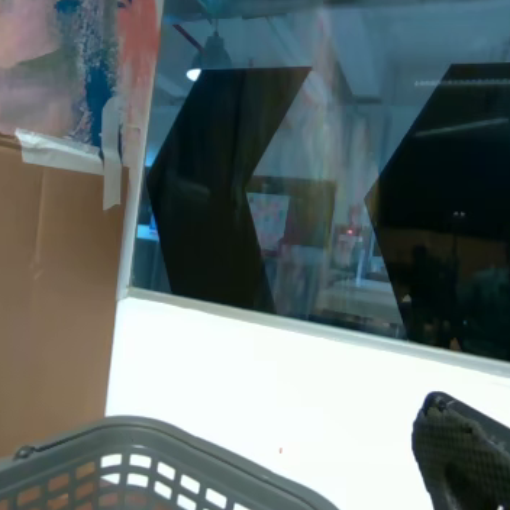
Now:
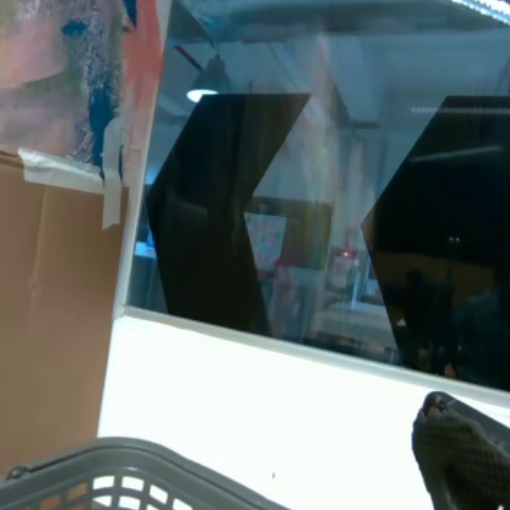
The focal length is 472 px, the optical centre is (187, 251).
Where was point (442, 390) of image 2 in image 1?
[447, 367]
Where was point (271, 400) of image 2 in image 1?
[276, 378]
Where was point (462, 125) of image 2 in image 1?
[467, 96]
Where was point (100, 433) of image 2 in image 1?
[108, 412]
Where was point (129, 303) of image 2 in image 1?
[133, 284]
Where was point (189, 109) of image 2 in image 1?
[187, 88]
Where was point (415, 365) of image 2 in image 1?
[420, 340]
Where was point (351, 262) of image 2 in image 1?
[355, 240]
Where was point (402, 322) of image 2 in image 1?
[407, 298]
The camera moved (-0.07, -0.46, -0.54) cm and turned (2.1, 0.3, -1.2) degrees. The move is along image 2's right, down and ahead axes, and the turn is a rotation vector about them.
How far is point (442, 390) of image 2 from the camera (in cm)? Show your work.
Same point in image 1: (447, 367)
Lens distortion: small
With the camera's turn undone = (447, 367) rotated by (-2.1, -0.3, 1.2) degrees = (444, 391)
Disparity in x = 444 - 442 = 2 px, too small to triangulate
Depth ≈ 68.9 cm
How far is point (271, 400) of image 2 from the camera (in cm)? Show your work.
Same point in image 1: (276, 378)
Lens distortion: small
With the camera's turn undone = (276, 378) rotated by (-2.1, -0.3, 1.2) degrees = (271, 398)
Disparity in y = 398 - 400 = -2 px, too small to triangulate
Depth ≈ 78.4 cm
